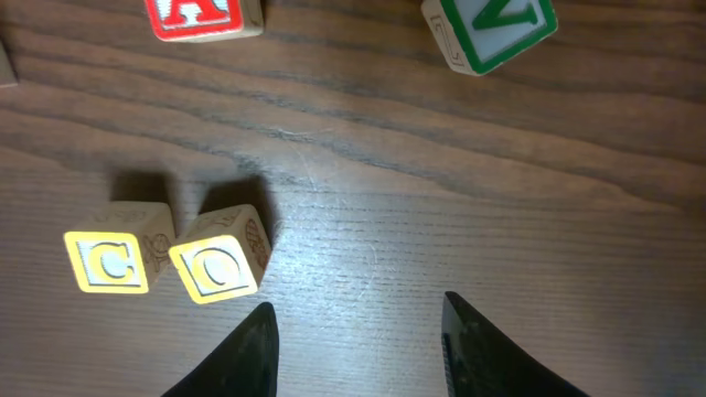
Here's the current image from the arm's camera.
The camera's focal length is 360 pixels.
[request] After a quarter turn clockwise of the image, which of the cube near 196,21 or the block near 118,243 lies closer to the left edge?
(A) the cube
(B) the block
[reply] B
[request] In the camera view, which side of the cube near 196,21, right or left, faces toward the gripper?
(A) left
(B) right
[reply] B
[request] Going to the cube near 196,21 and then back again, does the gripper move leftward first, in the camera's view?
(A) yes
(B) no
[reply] A
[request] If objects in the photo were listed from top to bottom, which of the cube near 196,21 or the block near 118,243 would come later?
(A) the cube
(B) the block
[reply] B
